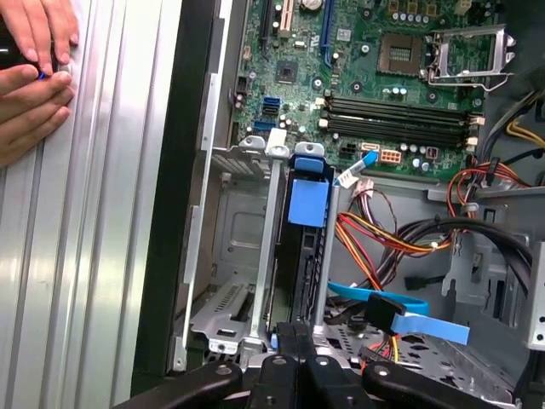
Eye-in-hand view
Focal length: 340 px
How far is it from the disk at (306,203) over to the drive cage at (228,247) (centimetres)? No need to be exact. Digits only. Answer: 18
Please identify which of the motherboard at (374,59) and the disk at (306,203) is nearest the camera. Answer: disk
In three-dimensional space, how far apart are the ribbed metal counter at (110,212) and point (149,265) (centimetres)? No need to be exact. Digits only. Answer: 22
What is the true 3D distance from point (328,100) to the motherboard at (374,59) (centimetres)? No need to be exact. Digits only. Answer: 7
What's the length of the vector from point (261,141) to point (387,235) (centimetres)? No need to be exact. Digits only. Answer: 14
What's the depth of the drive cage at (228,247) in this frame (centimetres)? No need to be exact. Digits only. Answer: 36
